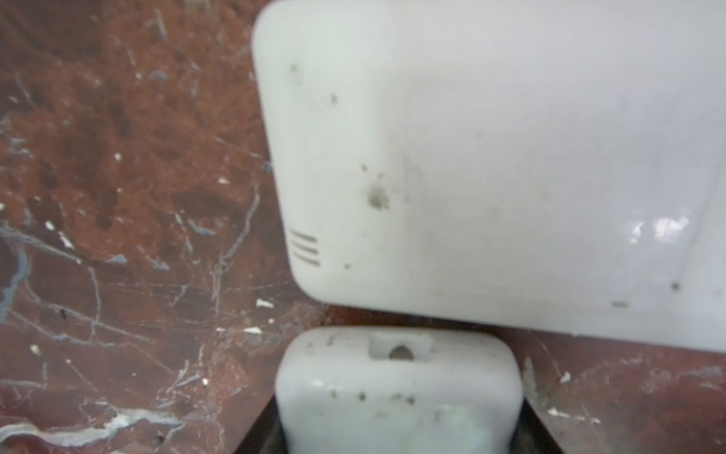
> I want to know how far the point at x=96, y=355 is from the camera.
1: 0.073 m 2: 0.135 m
2
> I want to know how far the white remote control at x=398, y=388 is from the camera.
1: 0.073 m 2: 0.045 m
1
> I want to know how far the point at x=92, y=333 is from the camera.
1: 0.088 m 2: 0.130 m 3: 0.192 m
2
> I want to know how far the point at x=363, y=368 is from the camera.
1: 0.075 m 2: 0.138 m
1
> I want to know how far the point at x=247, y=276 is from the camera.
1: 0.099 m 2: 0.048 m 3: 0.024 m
1
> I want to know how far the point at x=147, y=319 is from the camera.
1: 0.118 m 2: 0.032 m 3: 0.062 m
1
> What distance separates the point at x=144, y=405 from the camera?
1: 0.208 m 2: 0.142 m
2
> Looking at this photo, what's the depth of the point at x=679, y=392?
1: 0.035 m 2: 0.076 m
2
